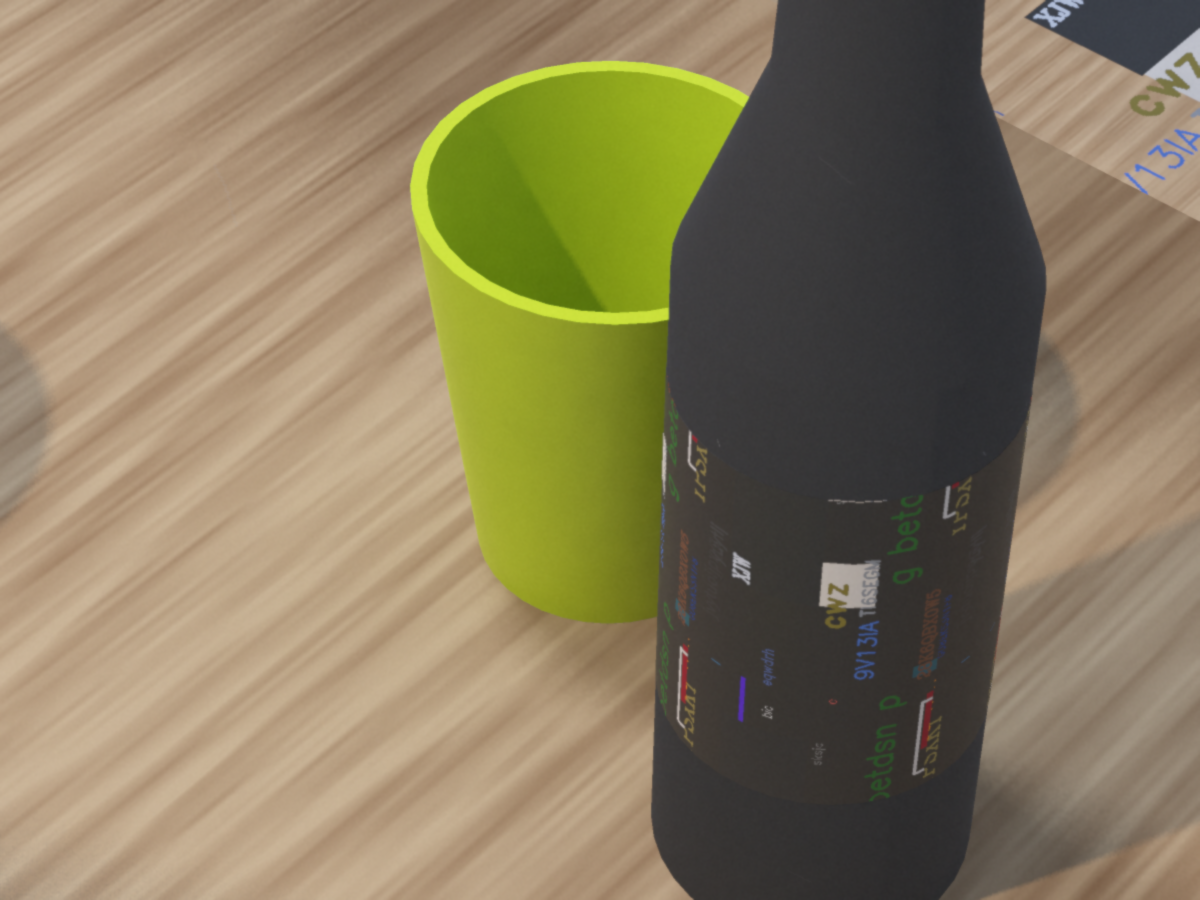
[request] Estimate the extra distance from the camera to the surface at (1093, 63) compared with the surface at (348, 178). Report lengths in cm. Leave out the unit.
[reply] 116.3
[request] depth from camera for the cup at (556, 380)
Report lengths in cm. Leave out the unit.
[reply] 61.6
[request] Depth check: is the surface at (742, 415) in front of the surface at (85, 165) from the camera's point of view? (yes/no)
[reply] Yes
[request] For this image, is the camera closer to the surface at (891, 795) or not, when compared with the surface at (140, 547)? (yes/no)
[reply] Yes
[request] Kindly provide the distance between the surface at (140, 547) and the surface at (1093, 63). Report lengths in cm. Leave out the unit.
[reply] 132.3
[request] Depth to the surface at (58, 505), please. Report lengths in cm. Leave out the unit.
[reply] 69.5
